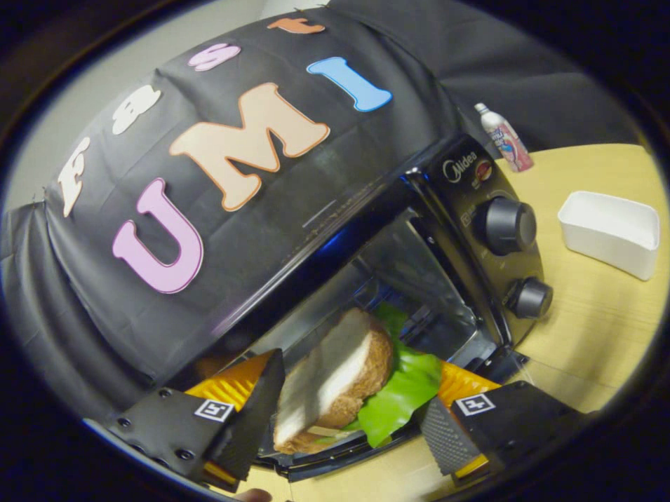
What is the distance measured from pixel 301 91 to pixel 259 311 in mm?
726

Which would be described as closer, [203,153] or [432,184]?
[432,184]

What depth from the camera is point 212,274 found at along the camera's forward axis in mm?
535

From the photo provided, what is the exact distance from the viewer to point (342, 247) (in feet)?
0.281

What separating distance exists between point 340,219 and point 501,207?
3.01 inches

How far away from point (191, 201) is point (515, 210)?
0.625m

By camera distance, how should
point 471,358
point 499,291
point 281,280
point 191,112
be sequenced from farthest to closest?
point 191,112 → point 471,358 → point 499,291 → point 281,280

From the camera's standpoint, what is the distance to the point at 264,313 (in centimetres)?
8.1

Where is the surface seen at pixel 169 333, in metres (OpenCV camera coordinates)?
(-0.503, 0.276, 0.517)

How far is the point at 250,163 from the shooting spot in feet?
1.701

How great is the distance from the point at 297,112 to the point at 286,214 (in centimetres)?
34.2

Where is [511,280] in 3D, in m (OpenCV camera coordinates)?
(0.101, 0.018, 0.103)

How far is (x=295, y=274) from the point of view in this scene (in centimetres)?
8.2

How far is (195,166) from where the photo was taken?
482 mm

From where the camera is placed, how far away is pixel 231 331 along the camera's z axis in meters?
0.078

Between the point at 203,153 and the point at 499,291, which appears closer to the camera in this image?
the point at 499,291

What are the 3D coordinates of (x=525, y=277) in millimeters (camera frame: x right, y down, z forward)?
(118, 18, 106)

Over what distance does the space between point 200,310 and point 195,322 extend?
50mm

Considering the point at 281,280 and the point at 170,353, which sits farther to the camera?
the point at 170,353

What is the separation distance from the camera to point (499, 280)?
100mm

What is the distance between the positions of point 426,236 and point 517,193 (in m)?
0.399

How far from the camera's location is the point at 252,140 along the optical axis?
51.0cm

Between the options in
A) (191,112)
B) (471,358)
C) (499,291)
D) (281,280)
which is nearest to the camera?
(281,280)
